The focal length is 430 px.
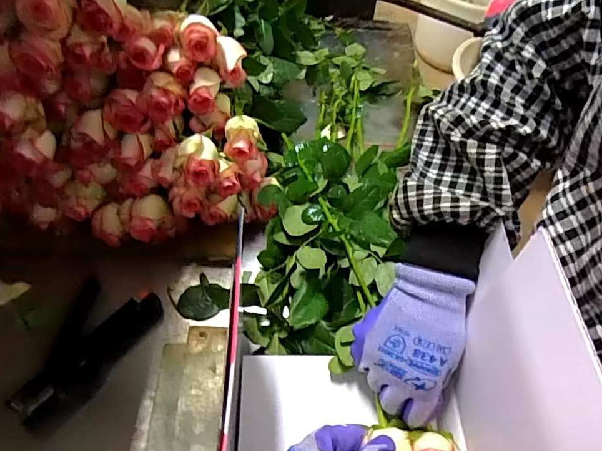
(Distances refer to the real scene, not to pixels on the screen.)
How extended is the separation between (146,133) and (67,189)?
0.405 ft

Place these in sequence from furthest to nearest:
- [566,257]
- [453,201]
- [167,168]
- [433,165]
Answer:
[167,168] → [433,165] → [453,201] → [566,257]

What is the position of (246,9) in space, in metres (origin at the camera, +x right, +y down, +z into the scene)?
(-0.088, -0.341, 0.687)

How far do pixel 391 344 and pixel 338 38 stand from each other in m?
0.798

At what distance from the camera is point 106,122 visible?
484 mm

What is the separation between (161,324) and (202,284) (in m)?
0.070

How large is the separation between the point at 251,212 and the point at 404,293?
281 mm

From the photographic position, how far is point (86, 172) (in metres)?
0.513

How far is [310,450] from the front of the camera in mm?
306

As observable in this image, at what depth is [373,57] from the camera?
3.000 ft

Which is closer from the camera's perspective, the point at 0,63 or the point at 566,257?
the point at 566,257

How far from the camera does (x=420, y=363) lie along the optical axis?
1.069 ft

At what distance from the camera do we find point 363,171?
578mm

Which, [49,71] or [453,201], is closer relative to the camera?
[453,201]

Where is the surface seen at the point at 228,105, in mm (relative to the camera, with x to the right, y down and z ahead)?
(-94, -154, 556)

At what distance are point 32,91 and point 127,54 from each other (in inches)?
4.12

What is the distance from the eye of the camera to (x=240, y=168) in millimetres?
531

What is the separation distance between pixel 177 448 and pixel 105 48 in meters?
0.414

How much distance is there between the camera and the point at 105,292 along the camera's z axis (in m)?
0.523

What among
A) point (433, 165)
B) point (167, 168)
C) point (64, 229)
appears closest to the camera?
point (433, 165)

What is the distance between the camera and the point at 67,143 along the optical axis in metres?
0.500

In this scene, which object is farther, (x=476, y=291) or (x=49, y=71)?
(x=49, y=71)

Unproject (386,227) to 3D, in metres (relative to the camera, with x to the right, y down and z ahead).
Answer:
(0.096, 0.003, 0.493)
